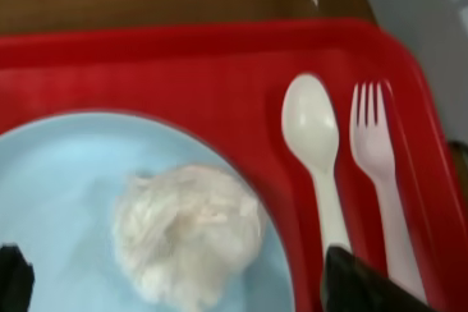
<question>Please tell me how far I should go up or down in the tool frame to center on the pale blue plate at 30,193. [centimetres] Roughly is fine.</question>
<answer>Shift 5 centimetres down.</answer>
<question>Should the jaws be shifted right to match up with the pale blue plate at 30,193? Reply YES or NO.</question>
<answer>NO</answer>
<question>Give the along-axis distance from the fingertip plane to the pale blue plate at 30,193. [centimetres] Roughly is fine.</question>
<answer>Something like 10 centimetres.</answer>
